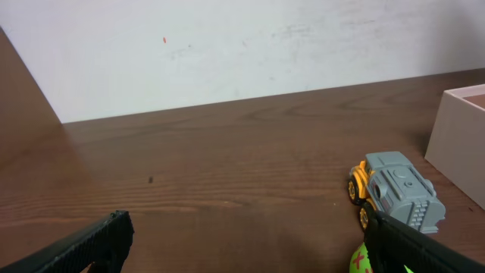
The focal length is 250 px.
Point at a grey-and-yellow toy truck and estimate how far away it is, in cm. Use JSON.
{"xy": [388, 185], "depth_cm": 23.0}
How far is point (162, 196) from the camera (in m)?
0.358
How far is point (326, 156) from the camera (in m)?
0.379
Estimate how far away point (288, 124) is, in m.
0.476
